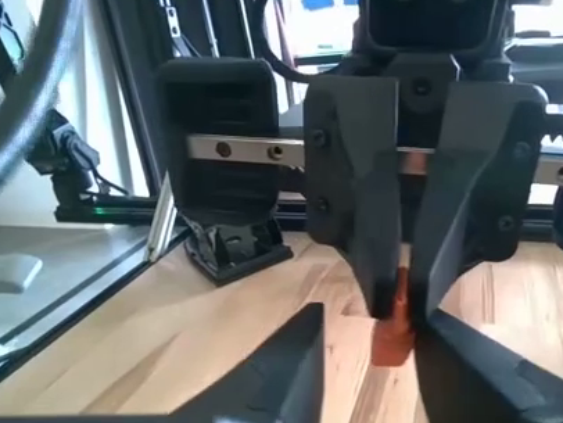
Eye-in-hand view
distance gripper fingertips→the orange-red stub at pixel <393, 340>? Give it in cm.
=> 0.7 cm.
